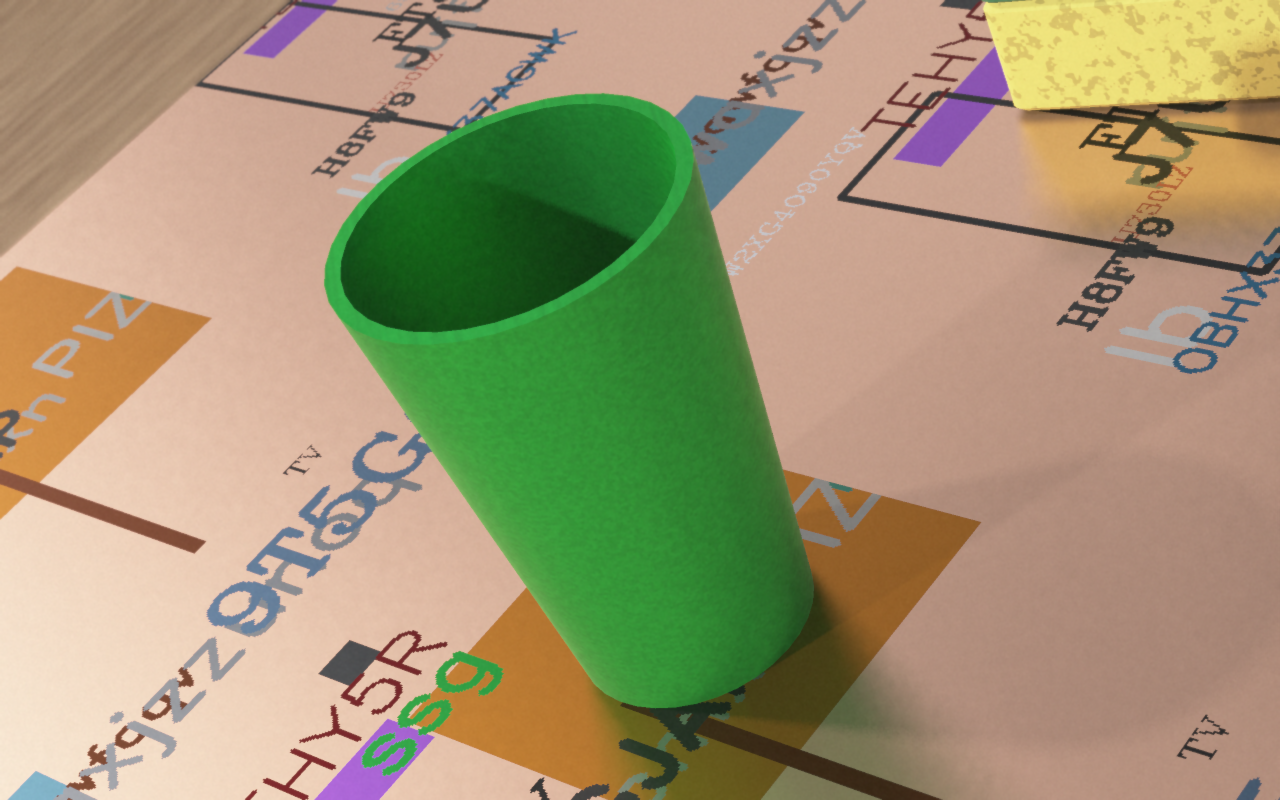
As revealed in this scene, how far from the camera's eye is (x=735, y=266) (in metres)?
0.600

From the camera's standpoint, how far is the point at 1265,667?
0.458 metres

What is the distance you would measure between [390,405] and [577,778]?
13.6 centimetres

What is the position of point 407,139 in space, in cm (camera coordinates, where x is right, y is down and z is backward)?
(-5.9, -6.6, -69.2)

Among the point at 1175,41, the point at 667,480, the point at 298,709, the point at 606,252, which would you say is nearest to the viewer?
the point at 667,480

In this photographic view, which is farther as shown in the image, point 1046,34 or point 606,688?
point 1046,34

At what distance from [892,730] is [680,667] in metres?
0.041

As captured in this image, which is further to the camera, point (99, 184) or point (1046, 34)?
point (99, 184)

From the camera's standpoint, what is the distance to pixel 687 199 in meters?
0.447

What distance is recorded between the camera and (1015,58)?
59.5cm

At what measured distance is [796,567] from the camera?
0.500 meters

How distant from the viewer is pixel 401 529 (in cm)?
57.0

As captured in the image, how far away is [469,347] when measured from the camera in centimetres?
43.7

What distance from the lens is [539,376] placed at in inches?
17.38

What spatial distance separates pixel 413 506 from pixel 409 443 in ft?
0.072

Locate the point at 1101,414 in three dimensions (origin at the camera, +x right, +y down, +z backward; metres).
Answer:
(0.088, 0.003, -0.521)

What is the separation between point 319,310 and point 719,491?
19.8 cm
